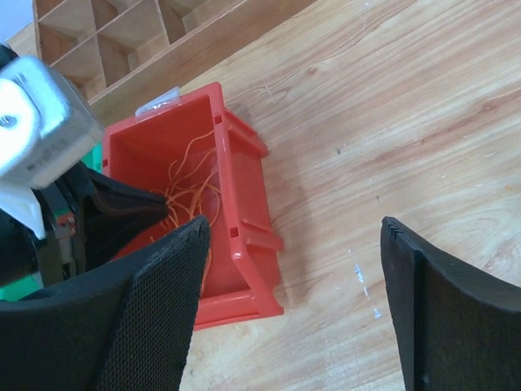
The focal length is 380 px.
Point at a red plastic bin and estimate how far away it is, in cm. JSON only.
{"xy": [145, 142], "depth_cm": 34.1}
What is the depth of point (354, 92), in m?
0.339
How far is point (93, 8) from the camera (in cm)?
44.0
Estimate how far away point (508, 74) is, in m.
0.295
